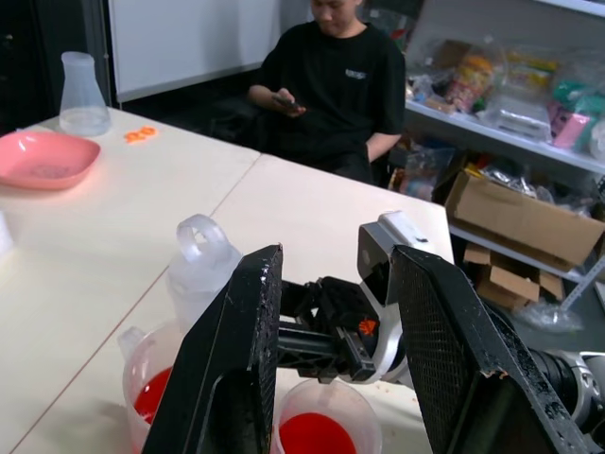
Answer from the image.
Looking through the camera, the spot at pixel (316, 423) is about 11.9 inches away.
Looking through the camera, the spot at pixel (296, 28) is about 50.2 inches away.
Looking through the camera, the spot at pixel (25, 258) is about 17.2 inches away.
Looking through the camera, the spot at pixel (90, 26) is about 36.1 inches away.
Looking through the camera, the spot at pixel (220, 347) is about 2.6 inches away.
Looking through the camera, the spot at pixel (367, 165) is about 45.9 inches away.
